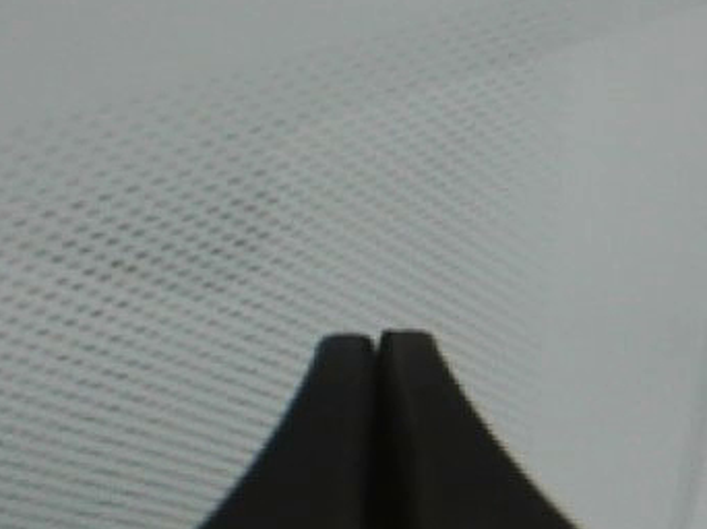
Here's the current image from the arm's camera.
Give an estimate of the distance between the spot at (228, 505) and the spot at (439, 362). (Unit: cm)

3.2 centimetres

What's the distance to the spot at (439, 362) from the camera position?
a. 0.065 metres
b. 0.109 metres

b

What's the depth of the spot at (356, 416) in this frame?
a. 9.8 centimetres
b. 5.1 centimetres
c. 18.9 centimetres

a

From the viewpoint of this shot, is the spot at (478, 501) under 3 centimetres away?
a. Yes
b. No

b

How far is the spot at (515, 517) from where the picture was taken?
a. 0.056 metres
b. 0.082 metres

b

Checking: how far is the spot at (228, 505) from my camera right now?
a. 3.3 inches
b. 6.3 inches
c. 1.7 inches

a

